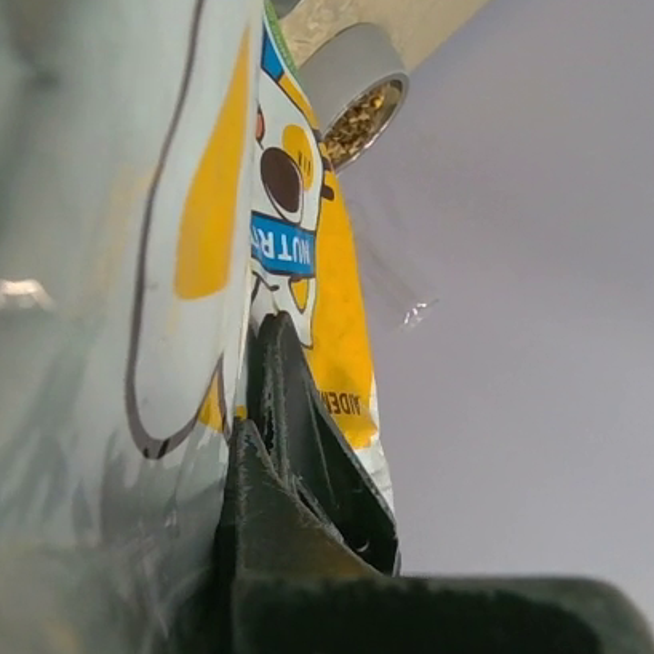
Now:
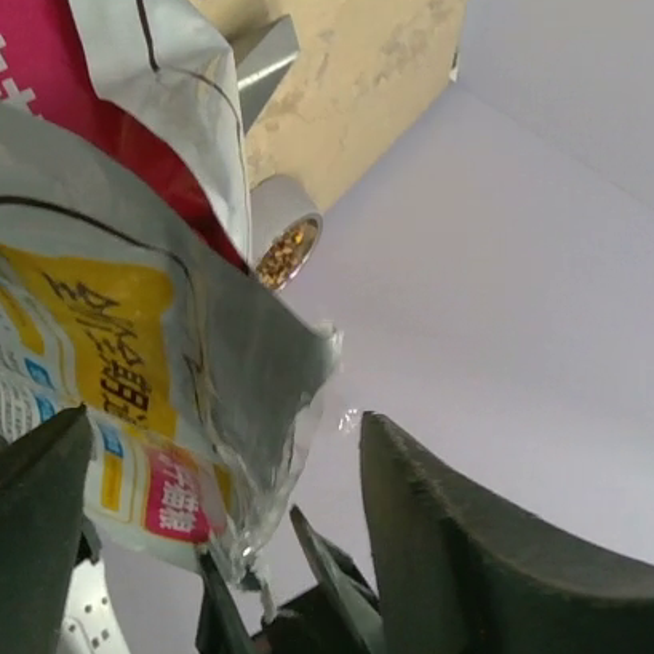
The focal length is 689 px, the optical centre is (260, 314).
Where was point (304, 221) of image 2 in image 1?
[387, 82]
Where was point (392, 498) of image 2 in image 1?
on the gripper
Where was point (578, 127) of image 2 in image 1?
out of view
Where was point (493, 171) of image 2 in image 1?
[622, 28]
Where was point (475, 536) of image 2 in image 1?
on the gripper
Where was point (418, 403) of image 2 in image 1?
[496, 298]
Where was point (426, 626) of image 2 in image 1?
on the gripper
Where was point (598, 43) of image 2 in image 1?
out of view
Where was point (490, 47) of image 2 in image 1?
out of view
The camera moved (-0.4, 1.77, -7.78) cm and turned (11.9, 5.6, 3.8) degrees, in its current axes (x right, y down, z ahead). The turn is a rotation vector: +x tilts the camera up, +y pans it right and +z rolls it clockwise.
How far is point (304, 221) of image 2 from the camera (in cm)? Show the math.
Match in image 1: (387, 82)
Lens distortion: small
With the camera's turn undone = (387, 82) rotated by (-11.9, -5.6, -3.8) degrees = (304, 230)
Disparity in y = 230 - 221 = 9 px, too small to triangulate
Estimated depth ~ 74.7 cm
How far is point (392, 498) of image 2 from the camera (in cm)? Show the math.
Match in image 1: it moves with the camera, so can't triangulate
Estimated depth ~ 11.7 cm
